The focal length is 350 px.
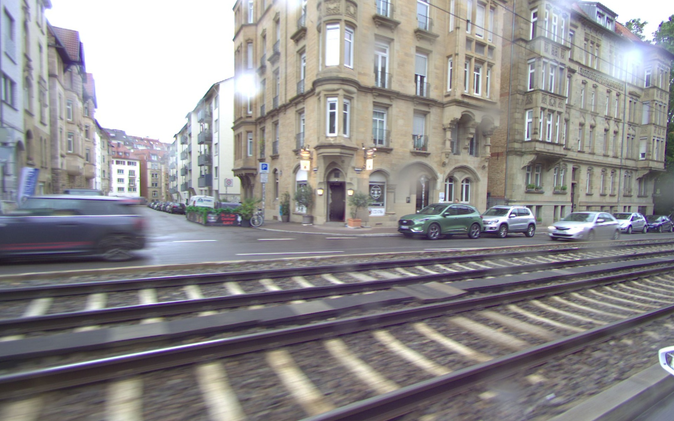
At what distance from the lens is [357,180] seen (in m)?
18.8

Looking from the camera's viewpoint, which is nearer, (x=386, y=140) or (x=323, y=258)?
(x=323, y=258)

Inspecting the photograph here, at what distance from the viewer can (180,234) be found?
27.1ft

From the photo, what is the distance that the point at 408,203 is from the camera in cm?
2131

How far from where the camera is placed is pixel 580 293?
638 cm

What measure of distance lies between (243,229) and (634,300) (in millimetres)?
14152

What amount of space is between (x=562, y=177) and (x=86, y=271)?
111 feet

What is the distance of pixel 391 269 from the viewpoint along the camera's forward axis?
772 centimetres

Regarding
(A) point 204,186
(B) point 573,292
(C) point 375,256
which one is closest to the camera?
(B) point 573,292

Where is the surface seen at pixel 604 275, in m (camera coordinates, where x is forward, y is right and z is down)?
(7.52, 5.86, 1.37)

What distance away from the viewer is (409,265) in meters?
8.24

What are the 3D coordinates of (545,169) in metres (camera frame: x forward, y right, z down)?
(28.15, 17.01, -3.22)

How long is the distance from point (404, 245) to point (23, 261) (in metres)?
9.52

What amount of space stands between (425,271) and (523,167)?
2286 cm

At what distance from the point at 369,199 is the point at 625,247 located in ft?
36.1

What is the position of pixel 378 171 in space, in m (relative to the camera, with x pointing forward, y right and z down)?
(19.98, 2.41, -2.14)

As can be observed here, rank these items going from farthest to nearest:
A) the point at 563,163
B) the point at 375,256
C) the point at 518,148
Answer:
1. the point at 563,163
2. the point at 518,148
3. the point at 375,256

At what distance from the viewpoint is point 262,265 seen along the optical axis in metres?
7.20

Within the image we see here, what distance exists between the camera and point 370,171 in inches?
774

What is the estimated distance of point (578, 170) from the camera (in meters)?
30.9

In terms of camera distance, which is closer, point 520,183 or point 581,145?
point 520,183

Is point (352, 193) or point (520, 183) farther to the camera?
point (520, 183)

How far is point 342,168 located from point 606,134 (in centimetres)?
2978
